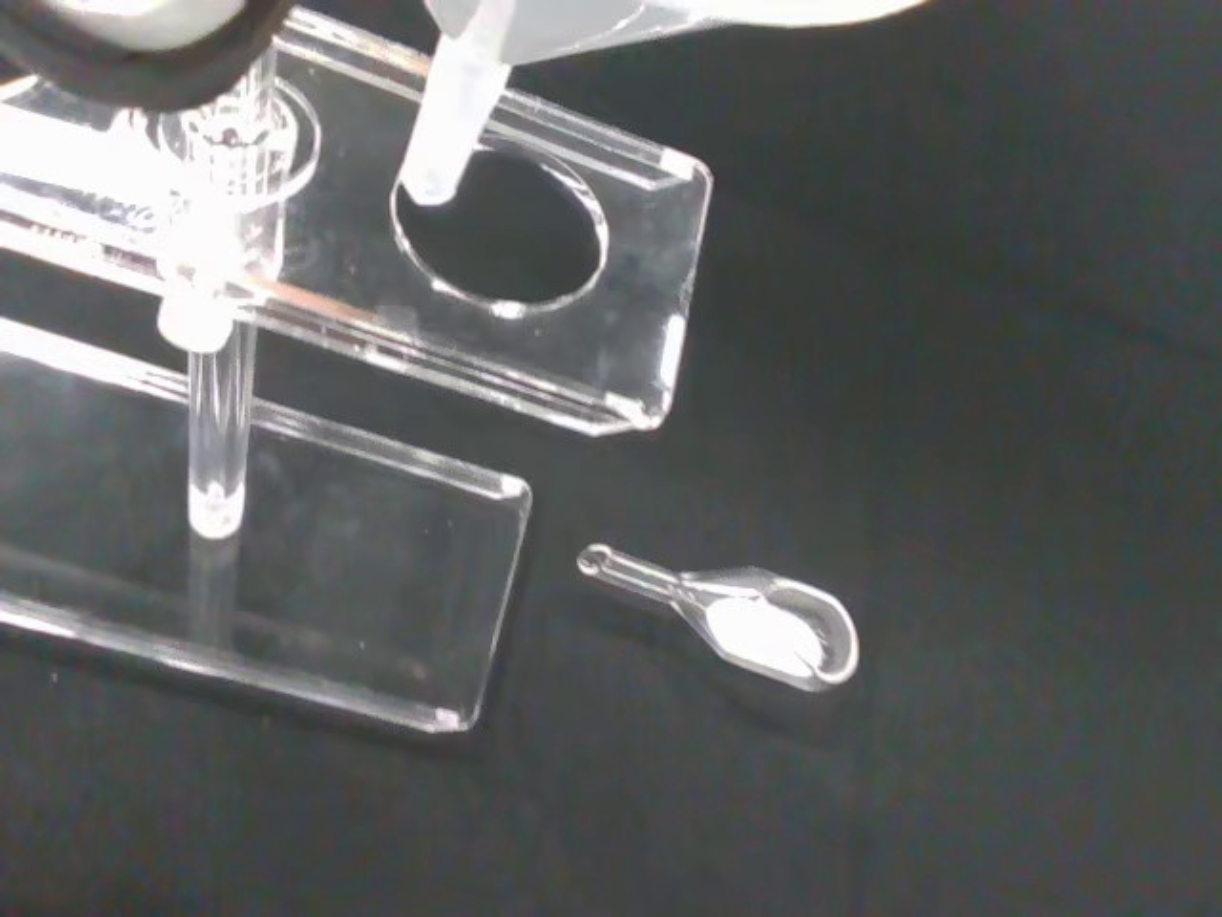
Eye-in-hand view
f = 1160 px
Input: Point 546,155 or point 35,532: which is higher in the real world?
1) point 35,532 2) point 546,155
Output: 2
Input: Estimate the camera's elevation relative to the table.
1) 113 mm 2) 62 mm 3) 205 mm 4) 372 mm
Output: 4
